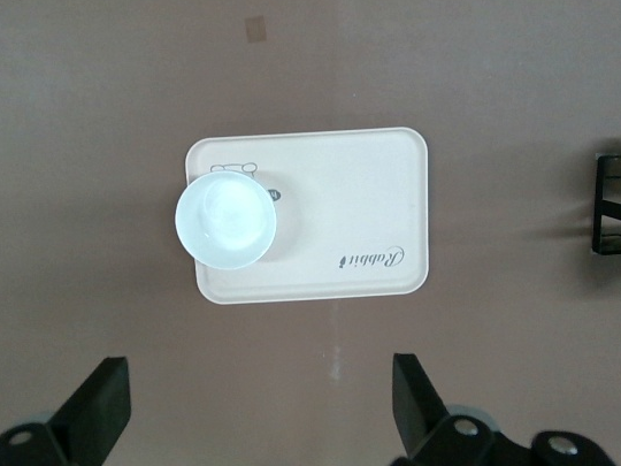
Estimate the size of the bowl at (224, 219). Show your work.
Real size ~ 11.9 cm
Edge pixels: (175, 220), (276, 220)
Apparent size = 276 - 175 = 101 px
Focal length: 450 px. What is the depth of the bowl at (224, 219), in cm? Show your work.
Distance = focal length * real size / apparent size = 450 * 11.9 / 101 = 53.0 cm
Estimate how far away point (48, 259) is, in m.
0.592
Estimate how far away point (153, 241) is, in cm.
58.8
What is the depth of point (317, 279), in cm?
59.6
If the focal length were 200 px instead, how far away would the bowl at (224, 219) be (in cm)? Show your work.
Distance = focal length * real size / apparent size = 200 * 11.9 / 101 = 23.6 cm
